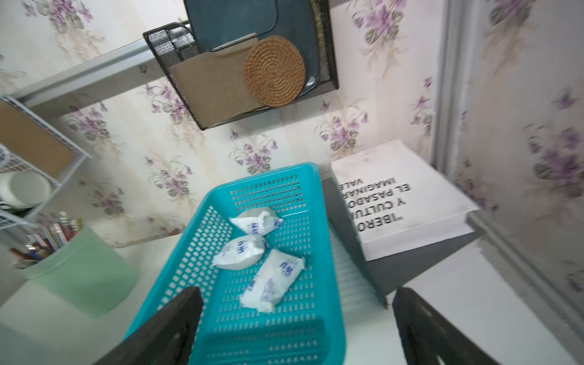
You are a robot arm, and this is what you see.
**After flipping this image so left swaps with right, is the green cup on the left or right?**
Right.

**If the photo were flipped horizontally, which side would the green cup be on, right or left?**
Right.

